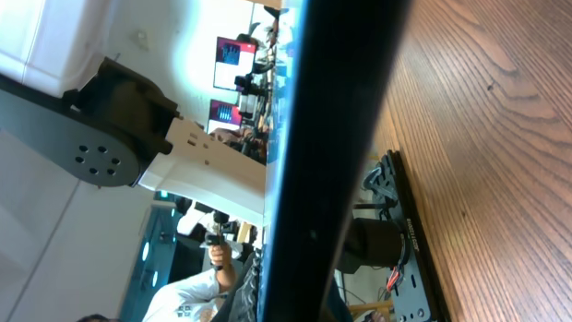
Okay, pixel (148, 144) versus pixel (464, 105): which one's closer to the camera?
pixel (148, 144)

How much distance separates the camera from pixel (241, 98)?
about 290.1 centimetres

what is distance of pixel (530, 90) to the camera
about 28.9 centimetres

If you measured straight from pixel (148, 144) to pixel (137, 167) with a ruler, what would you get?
about 2.1 centimetres

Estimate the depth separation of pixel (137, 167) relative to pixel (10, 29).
about 5.4 centimetres

